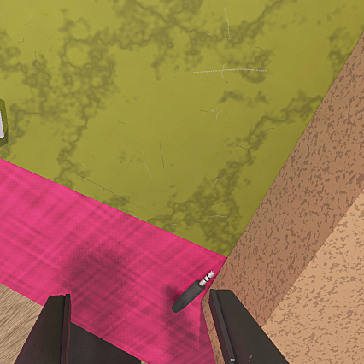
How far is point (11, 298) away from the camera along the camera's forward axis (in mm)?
1476

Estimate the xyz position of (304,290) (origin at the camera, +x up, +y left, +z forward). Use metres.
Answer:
(-0.057, -0.064, 0.260)

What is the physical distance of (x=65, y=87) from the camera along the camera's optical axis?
24.8 cm

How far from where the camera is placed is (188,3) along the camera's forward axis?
0.773 feet

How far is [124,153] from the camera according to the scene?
27.6cm

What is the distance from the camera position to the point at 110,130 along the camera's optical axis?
0.874ft

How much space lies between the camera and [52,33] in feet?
0.761

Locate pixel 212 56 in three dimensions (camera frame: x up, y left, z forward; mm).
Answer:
(66, -15, 253)

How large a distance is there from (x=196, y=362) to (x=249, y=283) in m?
0.137

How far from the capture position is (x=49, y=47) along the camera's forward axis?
0.235 m

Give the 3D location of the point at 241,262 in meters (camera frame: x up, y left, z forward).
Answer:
(-0.053, -0.038, 0.314)

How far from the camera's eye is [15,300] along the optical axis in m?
1.482

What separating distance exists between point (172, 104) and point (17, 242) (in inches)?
5.45

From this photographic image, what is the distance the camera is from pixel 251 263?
303 mm
